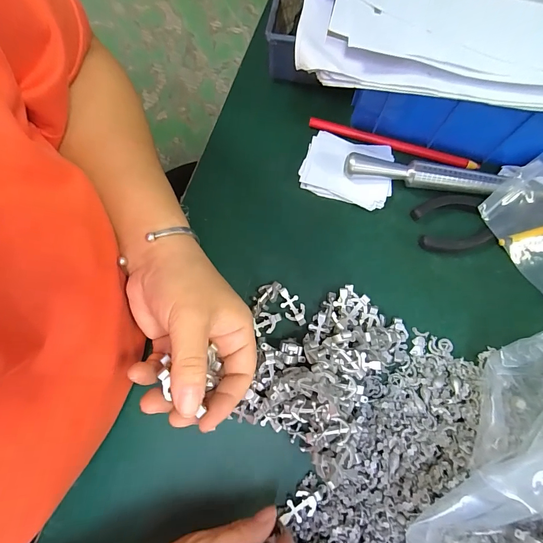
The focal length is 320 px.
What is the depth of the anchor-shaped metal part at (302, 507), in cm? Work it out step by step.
Edge pixels: (282, 524), (319, 493)
Physical size across the view ≈ 3.7 cm
Apparent size = √((319 - 282)² + (524 - 493)²) = 48 px
Depth = focal length · physical size / apparent size = 320 · 3.7 / 48 = 24.7 cm
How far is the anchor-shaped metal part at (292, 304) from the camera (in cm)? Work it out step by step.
Edge pixels: (280, 290), (304, 324)
Physical size across the view ≈ 3.6 cm
Apparent size = √((304 - 280)² + (324 - 290)²) = 42 px
Depth = focal length · physical size / apparent size = 320 · 3.6 / 42 = 27.4 cm
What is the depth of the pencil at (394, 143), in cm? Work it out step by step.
Edge pixels: (308, 121), (479, 168)
Physical size across the view ≈ 17.5 cm
Apparent size = √((479 - 308)² + (168 - 121)²) = 177 px
Depth = focal length · physical size / apparent size = 320 · 17.5 / 177 = 31.6 cm
